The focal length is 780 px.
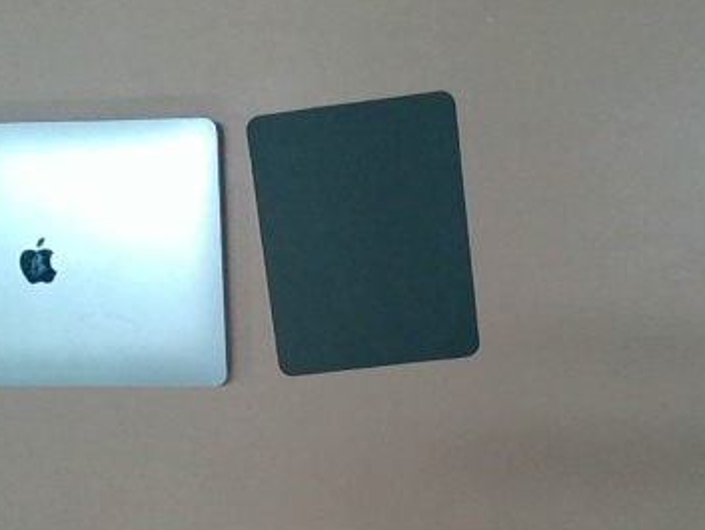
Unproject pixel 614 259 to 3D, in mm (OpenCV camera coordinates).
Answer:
(207, -4, 614)

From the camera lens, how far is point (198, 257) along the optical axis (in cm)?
62.2

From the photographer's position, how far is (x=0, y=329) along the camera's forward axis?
637mm

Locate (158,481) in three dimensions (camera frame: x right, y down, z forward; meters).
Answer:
(-0.164, 0.183, 0.642)

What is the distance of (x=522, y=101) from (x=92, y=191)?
0.34m

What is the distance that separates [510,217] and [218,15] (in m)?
0.28

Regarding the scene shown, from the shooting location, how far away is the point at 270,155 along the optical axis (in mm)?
624

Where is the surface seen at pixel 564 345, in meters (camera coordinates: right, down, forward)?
(0.171, 0.065, 0.619)

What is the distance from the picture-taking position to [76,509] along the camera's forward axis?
64.7 cm

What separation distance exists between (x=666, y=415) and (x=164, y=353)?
412mm

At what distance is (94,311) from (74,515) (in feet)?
0.59

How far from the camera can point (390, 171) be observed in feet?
2.03

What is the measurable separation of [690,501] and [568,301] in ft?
0.65

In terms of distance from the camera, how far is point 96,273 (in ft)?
2.06

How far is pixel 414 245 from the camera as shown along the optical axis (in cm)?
62.0

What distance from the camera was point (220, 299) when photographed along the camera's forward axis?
2.044 feet

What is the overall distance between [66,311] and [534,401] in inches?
15.28

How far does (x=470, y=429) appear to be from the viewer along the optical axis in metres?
0.63
